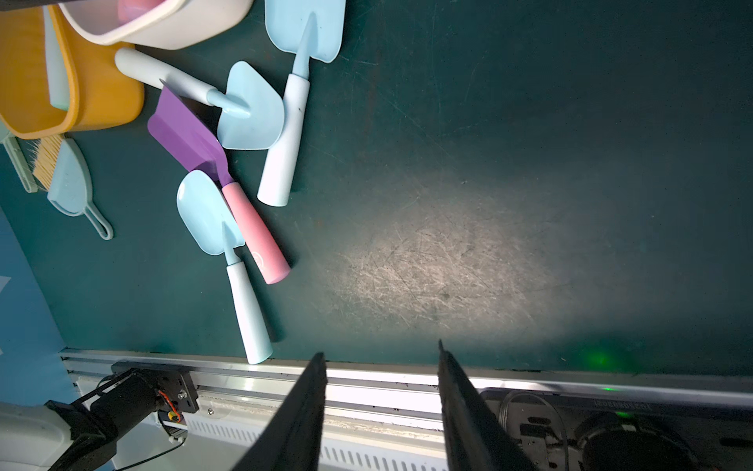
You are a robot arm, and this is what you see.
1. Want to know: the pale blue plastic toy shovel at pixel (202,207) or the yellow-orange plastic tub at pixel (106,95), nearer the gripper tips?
The pale blue plastic toy shovel
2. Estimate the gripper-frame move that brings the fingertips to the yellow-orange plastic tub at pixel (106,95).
26.4 cm left, then 7.8 cm up, then 21.5 cm forward
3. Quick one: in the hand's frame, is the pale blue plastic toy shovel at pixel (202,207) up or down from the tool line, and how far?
2.4 cm down
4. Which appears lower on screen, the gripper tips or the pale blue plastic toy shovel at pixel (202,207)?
The gripper tips
